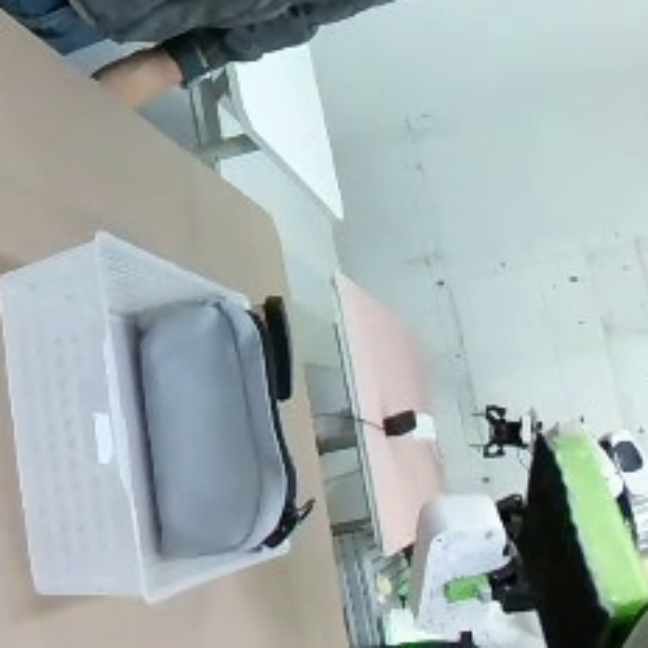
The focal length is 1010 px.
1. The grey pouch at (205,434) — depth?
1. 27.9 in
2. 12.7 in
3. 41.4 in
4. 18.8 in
1. 27.9 in
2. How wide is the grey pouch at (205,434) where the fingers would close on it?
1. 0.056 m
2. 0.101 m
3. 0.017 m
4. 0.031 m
2. 0.101 m
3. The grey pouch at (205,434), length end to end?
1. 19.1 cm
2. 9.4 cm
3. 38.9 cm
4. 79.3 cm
1. 19.1 cm
